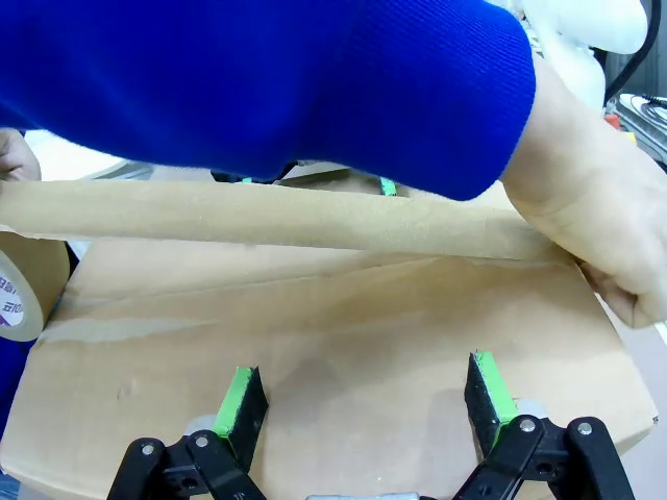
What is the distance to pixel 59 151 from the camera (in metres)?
0.92

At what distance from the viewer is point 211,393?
15.3 centimetres

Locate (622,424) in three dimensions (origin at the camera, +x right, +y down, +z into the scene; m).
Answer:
(0.119, 0.069, 0.111)

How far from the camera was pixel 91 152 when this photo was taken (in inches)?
31.93

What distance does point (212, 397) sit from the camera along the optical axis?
15.1 centimetres

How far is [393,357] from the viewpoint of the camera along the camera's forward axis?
0.17 meters

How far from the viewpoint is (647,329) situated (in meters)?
0.25

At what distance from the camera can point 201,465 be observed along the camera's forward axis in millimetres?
85

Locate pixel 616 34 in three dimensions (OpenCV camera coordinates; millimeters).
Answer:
(396, -309, 353)

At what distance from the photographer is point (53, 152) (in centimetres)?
93.5

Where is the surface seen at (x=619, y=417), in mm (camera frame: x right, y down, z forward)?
(116, 65, 111)

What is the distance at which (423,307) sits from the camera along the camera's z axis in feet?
0.62
